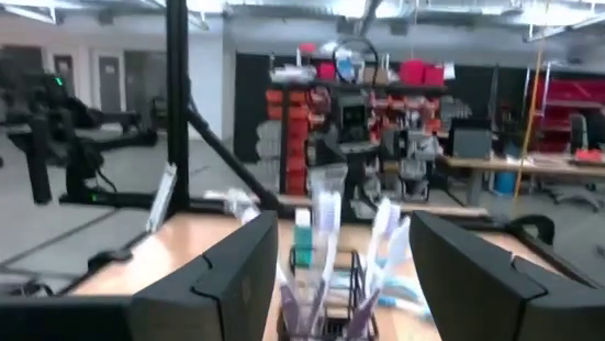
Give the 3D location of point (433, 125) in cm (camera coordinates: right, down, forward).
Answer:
(84.4, -28.8, 225.3)

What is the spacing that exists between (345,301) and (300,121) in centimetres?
217.3

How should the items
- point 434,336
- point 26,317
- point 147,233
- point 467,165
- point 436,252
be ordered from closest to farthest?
point 26,317 < point 436,252 < point 434,336 < point 147,233 < point 467,165

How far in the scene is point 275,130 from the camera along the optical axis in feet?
8.88

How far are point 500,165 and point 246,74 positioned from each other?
10.033 feet

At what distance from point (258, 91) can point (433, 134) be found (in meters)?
2.48

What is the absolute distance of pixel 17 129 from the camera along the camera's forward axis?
0.68 m

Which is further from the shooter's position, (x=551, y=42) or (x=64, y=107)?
(x=551, y=42)

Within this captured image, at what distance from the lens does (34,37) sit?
456.7 cm

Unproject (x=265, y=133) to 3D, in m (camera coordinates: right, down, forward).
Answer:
(-0.292, -0.291, 2.786)

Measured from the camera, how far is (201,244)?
62.2 centimetres

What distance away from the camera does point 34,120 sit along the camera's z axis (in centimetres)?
68.3

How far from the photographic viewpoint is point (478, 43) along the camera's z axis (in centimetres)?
452.5

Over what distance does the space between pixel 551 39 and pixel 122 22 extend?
18.331ft

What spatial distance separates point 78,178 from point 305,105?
1882mm

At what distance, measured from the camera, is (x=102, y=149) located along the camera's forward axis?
822 millimetres

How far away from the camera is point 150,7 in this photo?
4.62 meters

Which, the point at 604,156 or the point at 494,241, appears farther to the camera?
the point at 604,156

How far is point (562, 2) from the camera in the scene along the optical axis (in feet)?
13.10

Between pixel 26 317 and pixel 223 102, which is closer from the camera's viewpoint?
pixel 26 317

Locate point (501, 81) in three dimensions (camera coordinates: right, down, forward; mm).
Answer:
(2618, -1165, 4540)

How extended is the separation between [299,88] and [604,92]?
396.2cm

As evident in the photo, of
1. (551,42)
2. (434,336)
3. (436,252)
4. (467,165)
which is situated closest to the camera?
(436,252)
